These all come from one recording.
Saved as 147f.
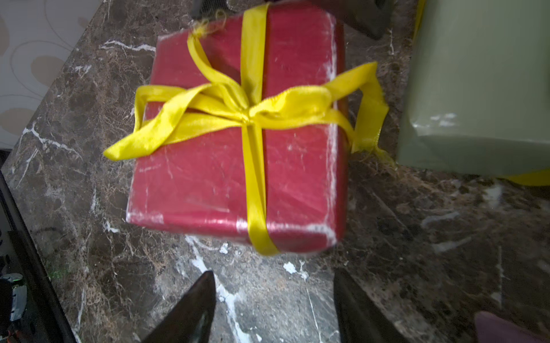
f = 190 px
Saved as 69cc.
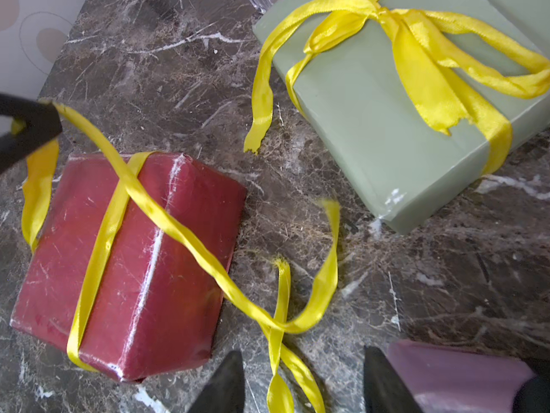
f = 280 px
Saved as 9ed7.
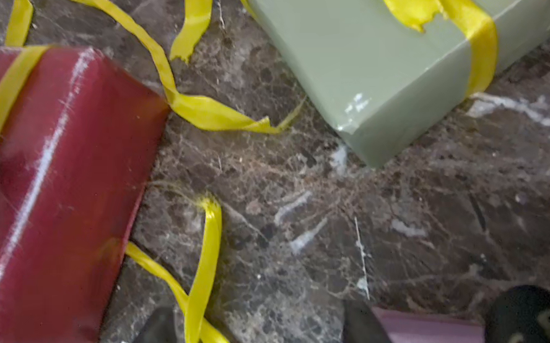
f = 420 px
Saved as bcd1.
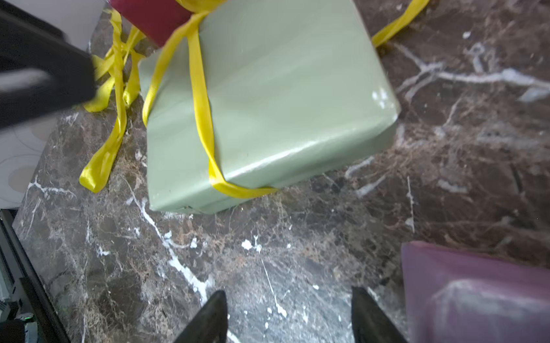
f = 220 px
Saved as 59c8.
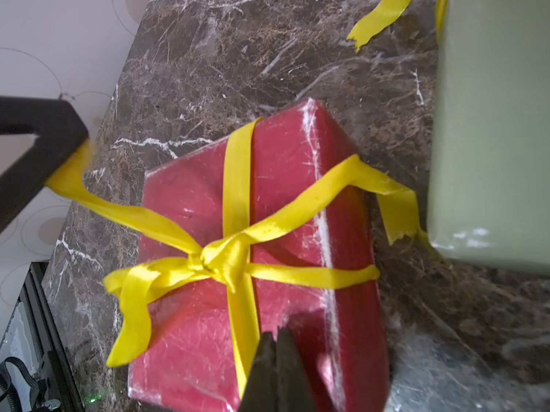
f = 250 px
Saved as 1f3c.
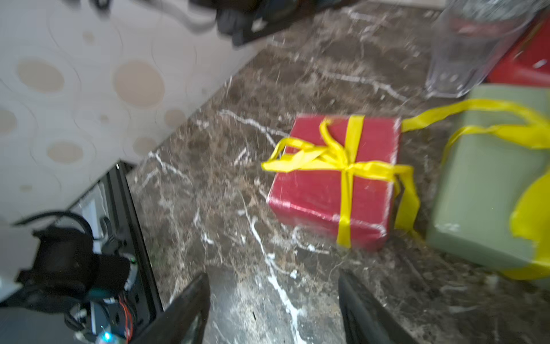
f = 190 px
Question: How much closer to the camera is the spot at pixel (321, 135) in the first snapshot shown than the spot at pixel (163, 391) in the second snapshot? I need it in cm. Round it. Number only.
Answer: 16

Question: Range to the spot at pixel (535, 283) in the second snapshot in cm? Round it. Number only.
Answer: 15

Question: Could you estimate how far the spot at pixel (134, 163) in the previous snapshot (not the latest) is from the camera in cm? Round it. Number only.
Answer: 34

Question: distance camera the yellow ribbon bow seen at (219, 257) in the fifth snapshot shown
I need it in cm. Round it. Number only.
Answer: 10

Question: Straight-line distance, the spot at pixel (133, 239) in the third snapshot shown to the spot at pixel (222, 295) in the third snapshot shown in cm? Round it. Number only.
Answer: 7

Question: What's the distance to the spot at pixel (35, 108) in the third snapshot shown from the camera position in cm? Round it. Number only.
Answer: 20

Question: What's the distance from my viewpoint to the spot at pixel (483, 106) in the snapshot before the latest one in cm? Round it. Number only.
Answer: 9

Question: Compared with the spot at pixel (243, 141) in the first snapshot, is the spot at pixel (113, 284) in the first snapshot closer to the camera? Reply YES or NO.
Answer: NO

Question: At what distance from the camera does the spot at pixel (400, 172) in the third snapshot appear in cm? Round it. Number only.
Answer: 22

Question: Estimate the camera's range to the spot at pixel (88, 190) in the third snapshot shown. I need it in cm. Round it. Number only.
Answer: 21

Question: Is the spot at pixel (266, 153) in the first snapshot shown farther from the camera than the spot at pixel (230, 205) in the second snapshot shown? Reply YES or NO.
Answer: NO

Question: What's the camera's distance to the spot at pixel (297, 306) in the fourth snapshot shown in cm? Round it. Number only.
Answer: 16

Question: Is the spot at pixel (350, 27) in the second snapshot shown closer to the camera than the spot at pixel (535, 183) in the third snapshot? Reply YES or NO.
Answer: YES

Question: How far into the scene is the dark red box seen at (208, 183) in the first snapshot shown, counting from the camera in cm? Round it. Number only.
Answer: 10

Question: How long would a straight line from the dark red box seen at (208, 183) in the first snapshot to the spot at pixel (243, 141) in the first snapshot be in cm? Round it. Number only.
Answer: 3

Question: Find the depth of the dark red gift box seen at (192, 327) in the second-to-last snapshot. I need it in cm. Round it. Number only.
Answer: 13

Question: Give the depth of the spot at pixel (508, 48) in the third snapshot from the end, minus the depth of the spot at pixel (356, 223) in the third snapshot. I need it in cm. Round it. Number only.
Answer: -8

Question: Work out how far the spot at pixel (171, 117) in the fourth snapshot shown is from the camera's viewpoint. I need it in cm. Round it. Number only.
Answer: 17

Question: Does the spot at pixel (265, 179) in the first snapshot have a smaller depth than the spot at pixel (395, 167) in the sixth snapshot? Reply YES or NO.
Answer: YES

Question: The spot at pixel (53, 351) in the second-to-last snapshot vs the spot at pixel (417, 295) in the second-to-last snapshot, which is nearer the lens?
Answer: spot at pixel (417, 295) in the second-to-last snapshot

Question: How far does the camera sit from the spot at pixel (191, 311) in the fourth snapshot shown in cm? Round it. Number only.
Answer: 21

